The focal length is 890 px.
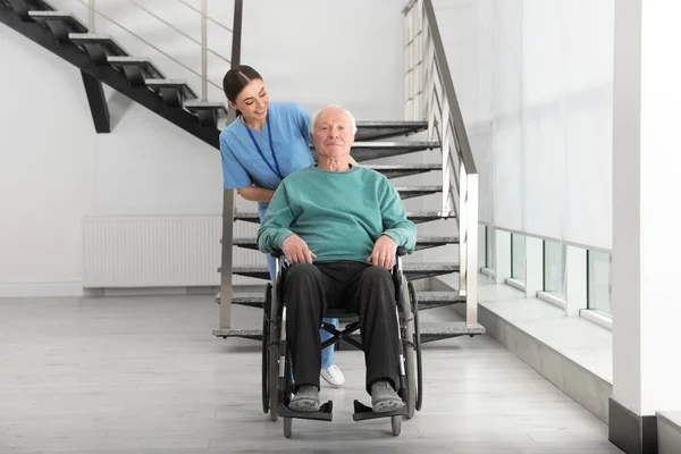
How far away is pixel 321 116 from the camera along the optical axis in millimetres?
2963

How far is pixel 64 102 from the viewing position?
659 cm

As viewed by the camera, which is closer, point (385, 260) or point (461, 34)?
point (385, 260)

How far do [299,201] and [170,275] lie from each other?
12.8 feet

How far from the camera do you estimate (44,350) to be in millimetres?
4434

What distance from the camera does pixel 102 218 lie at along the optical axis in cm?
653

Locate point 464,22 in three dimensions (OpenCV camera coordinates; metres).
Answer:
(0.84, -1.38, 6.02)

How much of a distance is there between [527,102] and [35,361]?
2701 mm

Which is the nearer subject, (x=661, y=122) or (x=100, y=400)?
(x=661, y=122)

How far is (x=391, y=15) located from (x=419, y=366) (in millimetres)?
4381

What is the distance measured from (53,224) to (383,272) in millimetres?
4543

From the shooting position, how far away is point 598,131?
349 centimetres

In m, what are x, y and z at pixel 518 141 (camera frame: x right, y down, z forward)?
(0.95, -0.46, 4.76)

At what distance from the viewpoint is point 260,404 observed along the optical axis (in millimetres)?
3244

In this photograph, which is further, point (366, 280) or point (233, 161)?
point (233, 161)

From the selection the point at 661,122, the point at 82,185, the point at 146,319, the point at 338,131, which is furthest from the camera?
the point at 82,185

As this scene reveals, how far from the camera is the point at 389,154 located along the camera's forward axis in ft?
17.4

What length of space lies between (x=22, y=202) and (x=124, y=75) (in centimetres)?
128

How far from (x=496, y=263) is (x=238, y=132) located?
2756mm

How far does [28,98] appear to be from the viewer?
6547 millimetres

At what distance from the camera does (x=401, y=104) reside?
22.2ft

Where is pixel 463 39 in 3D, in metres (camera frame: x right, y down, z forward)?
(0.83, -1.27, 6.04)

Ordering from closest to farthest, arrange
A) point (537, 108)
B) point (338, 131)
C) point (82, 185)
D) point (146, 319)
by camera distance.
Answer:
point (338, 131), point (537, 108), point (146, 319), point (82, 185)
